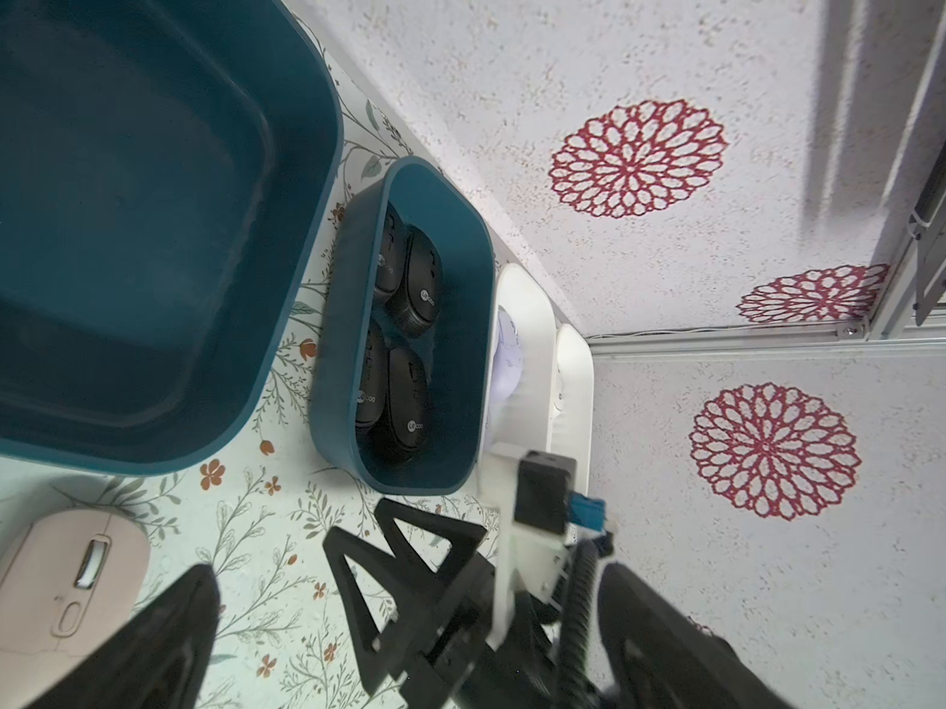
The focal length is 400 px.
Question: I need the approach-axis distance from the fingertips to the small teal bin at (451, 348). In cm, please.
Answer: ~30.5 centimetres

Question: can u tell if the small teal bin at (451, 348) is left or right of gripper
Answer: right

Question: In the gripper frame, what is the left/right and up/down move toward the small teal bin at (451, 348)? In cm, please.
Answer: right by 3.8 centimetres, down by 8.9 centimetres

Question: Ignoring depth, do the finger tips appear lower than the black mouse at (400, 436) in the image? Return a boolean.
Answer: true

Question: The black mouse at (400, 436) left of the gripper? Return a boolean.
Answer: true

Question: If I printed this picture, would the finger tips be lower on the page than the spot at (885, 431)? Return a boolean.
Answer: true

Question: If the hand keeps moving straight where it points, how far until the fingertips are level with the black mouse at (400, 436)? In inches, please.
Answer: ~8.5 inches

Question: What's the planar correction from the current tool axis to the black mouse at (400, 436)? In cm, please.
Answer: left by 1.2 centimetres, down by 12.5 centimetres

